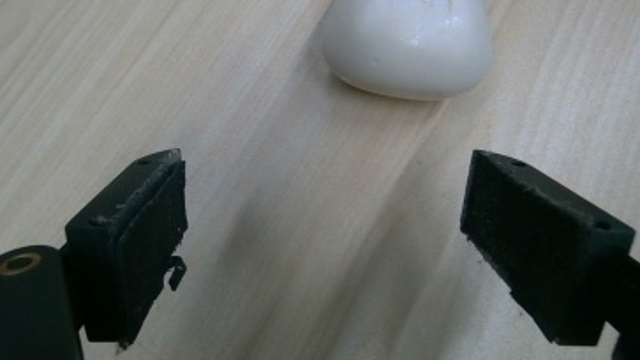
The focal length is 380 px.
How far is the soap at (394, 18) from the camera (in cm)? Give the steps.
True size ≈ 4.9 cm
Edges: (323, 18), (487, 18)
Size in pixels = 487 − 323 = 164 px
Distance from the camera = focal length × true size / size in pixels = 380 × 4.9 / 164 = 11.4 cm
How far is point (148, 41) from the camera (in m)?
0.149
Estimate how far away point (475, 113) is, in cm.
13.3
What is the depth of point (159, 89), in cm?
14.3
